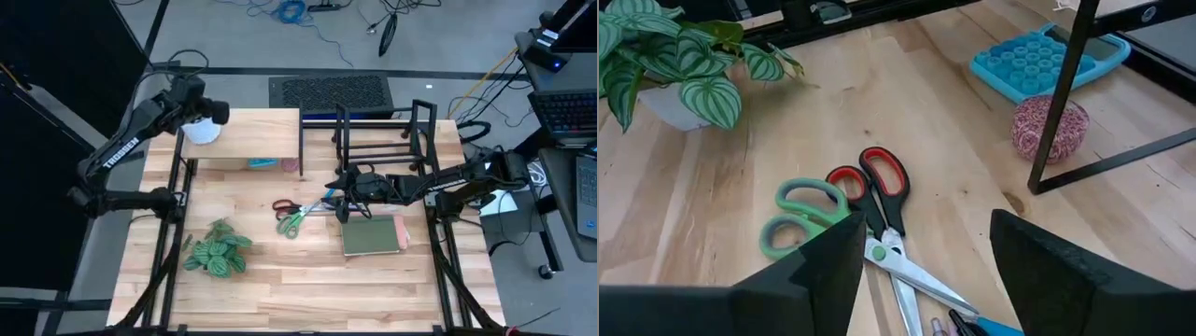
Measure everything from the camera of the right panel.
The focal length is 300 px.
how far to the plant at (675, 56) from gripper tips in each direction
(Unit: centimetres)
left: 24.7 centimeters, up: 5.8 centimeters, forward: 24.2 centimeters
